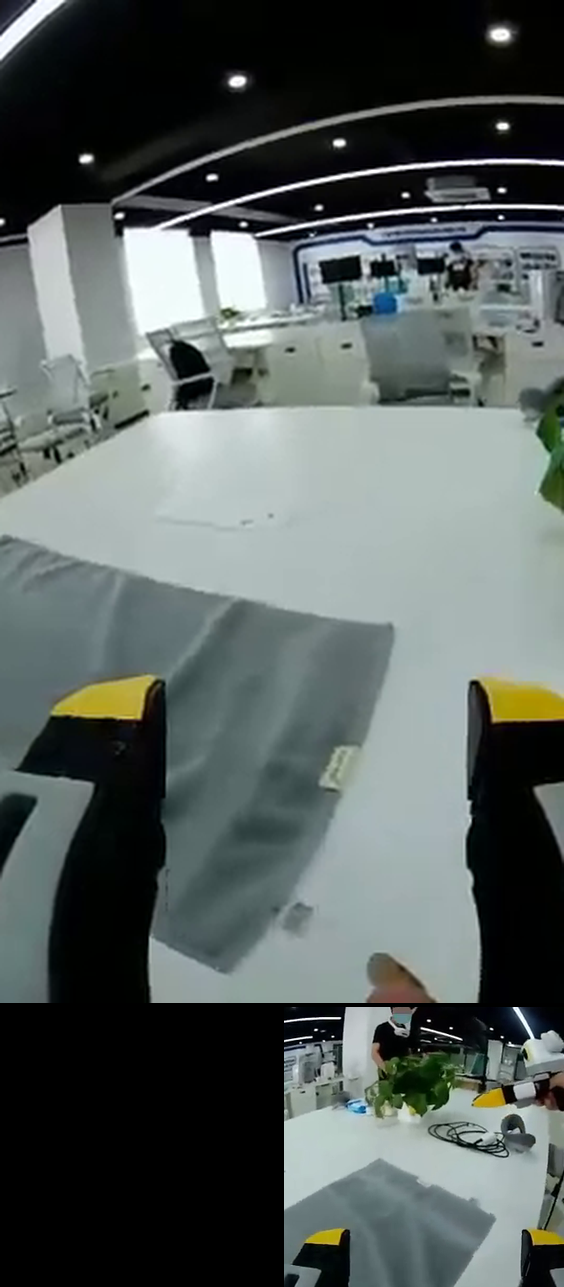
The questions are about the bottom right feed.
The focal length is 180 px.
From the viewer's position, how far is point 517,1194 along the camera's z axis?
376mm

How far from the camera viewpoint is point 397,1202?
0.351 metres

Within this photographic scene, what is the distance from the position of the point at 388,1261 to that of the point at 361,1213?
0.117m

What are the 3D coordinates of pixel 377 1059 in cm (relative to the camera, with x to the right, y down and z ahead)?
(-43.5, -77.8, 143.5)

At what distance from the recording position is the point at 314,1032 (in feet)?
13.698

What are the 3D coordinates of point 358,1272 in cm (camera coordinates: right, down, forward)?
(-10.3, 18.4, 20.6)

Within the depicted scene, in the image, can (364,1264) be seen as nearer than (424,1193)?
Yes

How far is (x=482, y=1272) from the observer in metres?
0.214

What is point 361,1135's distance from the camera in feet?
2.100

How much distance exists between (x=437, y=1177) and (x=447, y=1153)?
0.417 ft

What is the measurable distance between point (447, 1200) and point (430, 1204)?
1.50 inches

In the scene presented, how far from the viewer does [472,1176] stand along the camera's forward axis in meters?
0.439

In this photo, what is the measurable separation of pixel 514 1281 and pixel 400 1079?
0.676 meters

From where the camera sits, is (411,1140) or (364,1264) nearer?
(364,1264)

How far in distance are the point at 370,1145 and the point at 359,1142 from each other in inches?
2.05

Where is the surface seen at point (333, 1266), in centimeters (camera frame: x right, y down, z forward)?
(-4.6, 5.6, 6.4)

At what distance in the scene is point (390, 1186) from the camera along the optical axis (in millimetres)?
397

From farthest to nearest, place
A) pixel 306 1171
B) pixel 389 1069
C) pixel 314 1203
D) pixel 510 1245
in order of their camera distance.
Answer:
pixel 389 1069 > pixel 306 1171 > pixel 314 1203 > pixel 510 1245

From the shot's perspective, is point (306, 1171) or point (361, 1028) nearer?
point (306, 1171)

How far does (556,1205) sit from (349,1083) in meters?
3.885

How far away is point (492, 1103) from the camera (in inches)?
9.79

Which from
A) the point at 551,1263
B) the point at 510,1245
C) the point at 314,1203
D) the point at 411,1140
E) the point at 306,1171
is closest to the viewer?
the point at 551,1263

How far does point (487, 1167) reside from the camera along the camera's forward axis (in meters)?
0.479
